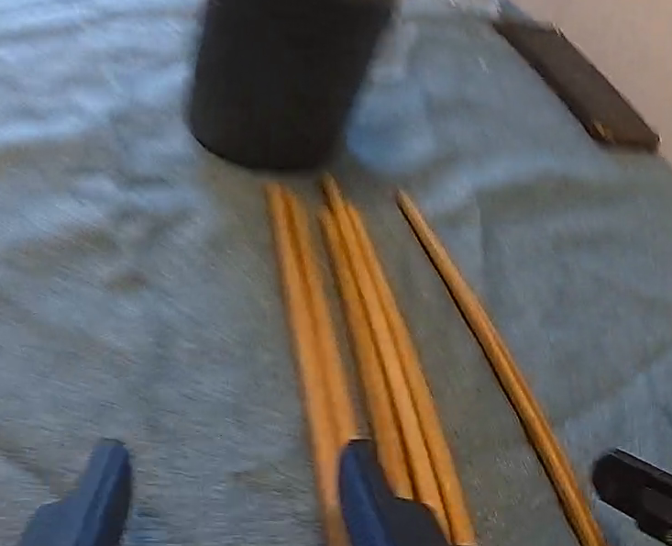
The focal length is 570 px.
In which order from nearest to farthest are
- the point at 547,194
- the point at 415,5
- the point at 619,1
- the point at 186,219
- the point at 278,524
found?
the point at 278,524
the point at 186,219
the point at 547,194
the point at 415,5
the point at 619,1

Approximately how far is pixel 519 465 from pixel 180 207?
0.157m

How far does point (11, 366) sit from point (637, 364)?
0.835 feet

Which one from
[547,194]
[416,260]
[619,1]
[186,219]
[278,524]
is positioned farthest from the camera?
[619,1]

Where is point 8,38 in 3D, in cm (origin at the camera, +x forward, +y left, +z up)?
(25.6, 17.5, 13.6)

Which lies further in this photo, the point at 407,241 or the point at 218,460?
the point at 407,241

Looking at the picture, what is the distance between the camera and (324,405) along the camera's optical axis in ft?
0.565

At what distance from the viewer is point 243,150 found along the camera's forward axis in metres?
0.228

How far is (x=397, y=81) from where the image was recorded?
32.3 centimetres

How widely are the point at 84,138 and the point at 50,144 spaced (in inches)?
0.60

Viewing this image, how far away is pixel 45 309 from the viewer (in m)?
0.165

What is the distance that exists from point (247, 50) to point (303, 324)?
10.2 centimetres

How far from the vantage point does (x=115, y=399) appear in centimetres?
15.4

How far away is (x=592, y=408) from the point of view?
208 mm

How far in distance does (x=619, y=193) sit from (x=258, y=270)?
0.251 m

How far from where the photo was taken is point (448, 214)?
0.834 ft

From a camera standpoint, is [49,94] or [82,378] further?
[49,94]

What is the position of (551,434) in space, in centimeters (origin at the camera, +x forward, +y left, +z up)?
(18.9, -8.0, -5.6)

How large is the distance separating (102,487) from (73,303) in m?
0.095

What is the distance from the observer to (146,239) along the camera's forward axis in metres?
0.195

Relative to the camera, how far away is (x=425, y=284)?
8.75 inches

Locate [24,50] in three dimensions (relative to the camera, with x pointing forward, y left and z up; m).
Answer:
(0.252, 0.161, 0.124)

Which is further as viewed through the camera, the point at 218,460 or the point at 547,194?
the point at 547,194
